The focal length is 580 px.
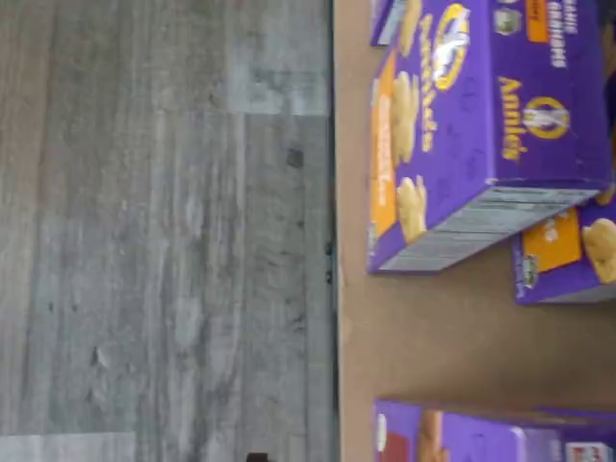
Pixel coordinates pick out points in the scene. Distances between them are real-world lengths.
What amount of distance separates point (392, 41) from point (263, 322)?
22.4 centimetres

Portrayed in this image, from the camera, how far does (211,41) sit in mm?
492

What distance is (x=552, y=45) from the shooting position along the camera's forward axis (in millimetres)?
214

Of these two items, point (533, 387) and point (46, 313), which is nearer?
point (533, 387)

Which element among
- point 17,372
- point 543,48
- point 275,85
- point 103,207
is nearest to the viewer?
point 543,48

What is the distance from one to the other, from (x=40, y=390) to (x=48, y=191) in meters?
0.148

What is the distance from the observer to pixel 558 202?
223 millimetres

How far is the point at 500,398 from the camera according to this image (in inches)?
15.18

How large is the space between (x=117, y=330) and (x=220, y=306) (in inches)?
3.00

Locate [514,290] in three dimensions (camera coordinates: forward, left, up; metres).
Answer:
(0.402, -0.137, -0.034)

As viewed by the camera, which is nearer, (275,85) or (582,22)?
(582,22)

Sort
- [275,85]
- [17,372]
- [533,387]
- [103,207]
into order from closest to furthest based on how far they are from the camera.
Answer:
[533,387], [17,372], [103,207], [275,85]

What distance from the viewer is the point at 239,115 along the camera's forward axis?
1.576 feet

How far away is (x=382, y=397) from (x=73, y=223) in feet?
0.864

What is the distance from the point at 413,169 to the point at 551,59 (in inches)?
3.50

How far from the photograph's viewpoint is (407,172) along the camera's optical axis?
0.296m

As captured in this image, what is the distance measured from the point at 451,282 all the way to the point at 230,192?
7.38 inches

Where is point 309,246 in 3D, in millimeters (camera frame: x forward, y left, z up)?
(464, 5, -4)

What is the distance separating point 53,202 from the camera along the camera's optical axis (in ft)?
1.461

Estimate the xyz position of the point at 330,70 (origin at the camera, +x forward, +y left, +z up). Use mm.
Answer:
(500, -12, 147)

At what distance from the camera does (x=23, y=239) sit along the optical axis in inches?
17.19

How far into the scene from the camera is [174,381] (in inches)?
16.85

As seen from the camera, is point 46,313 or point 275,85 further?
point 275,85
